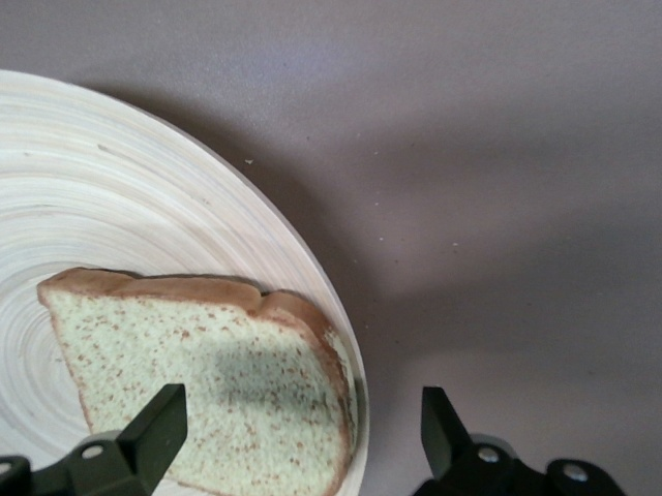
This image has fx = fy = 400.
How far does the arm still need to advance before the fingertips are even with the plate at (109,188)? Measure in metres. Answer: About 0.012 m.
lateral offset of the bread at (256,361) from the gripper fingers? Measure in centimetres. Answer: 2.1 cm left.
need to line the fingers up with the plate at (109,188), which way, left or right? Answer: Left.
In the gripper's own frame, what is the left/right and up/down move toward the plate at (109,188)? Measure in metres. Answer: 0.082 m left, 0.084 m up.
